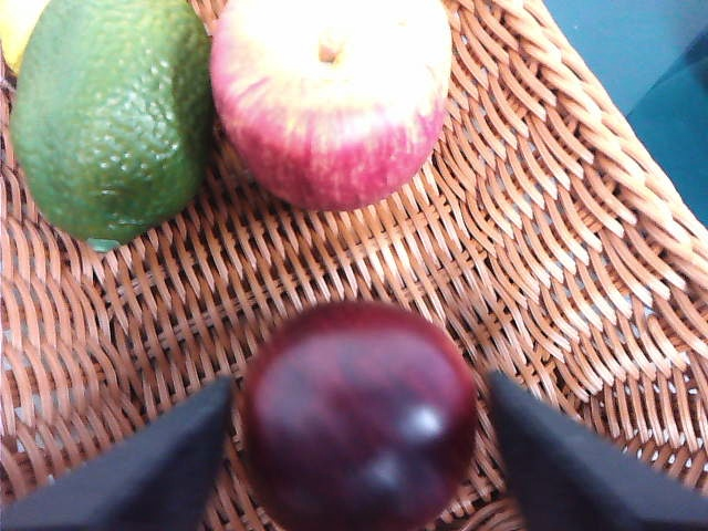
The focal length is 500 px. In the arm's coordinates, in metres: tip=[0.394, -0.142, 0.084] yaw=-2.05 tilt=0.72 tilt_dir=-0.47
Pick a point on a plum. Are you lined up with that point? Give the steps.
Plum: pixel (360, 425)
Going straight down, the gripper lands at: (366, 386)
Offset right in the image ≈ -0.002 m
Offset up in the image ≈ -0.010 m
Image right, in the arm's axes = (cos(yaw), sin(yaw)) = (cos(-2.05), sin(-2.05)) = (-0.461, -0.887)
Image up, in the arm's axes = (-sin(yaw), cos(yaw)) = (0.887, -0.461)
Move = offset right · image right + offset up · image up = -0.002 · (-0.461, -0.887) + (-0.010) · (0.887, -0.461) = (-0.008, 0.006) m
Goal = tip + move = (0.394, -0.142) + (-0.008, 0.006) = (0.386, -0.136) m
Length of the move = √((-0.008)² + 0.006²) = 0.010 m
Lined up (within 0.02 m)? 0.010 < 0.02, so yes
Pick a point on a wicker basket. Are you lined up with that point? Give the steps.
Wicker basket: pixel (553, 278)
Going straight down, the gripper lands at: (366, 386)
Offset right in the image ≈ 0.060 m
Offset up in the image ≈ 0.038 m
Image right, in the arm's axes = (cos(yaw), sin(yaw)) = (cos(-2.05), sin(-2.05)) = (-0.461, -0.887)
Image up, in the arm's axes = (-sin(yaw), cos(yaw)) = (0.887, -0.461)
Move = offset right · image right + offset up · image up = 0.060 · (-0.461, -0.887) + 0.038 · (0.887, -0.461) = (0.006, -0.071) m
Goal = tip + move = (0.394, -0.142) + (0.006, -0.071) = (0.400, -0.213) m
Length of the move = √(0.006² + (-0.071)²) = 0.071 m
Lined up (within 0.02 m)? 0.071 ≥ 0.02, so no
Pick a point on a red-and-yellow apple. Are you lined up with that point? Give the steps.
Red-and-yellow apple: pixel (333, 100)
Going straight down, the gripper lands at: (366, 386)
Offset right in the image ≈ -0.007 m
Offset up in the image ≈ 0.067 m
Image right, in the arm's axes = (cos(yaw), sin(yaw)) = (cos(-2.05), sin(-2.05)) = (-0.461, -0.887)
Image up, in the arm's axes = (-sin(yaw), cos(yaw)) = (0.887, -0.461)
Move = offset right · image right + offset up · image up = -0.007 · (-0.461, -0.887) + 0.067 · (0.887, -0.461) = (0.063, -0.025) m
Goal = tip + move = (0.394, -0.142) + (0.063, -0.025) = (0.457, -0.167) m
Length of the move = √(0.063² + (-0.025)²) = 0.068 m
Lined up (within 0.02 m)? 0.068 ≥ 0.02, so no
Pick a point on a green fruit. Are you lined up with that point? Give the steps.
Green fruit: pixel (112, 116)
Going straight down, the gripper lands at: (366, 386)
Offset right in the image ≈ -0.069 m
Offset up in the image ≈ 0.071 m
Image right, in the arm's axes = (cos(yaw), sin(yaw)) = (cos(-2.05), sin(-2.05)) = (-0.461, -0.887)
Image up, in the arm's axes = (-sin(yaw), cos(yaw)) = (0.887, -0.461)
Move = offset right · image right + offset up · image up = -0.069 · (-0.461, -0.887) + 0.071 · (0.887, -0.461) = (0.095, 0.028) m
Goal = tip + move = (0.394, -0.142) + (0.095, 0.028) = (0.489, -0.114) m
Length of the move = √(0.095² + 0.028²) = 0.099 m
Lined up (within 0.02 m)? 0.099 ≥ 0.02, so no
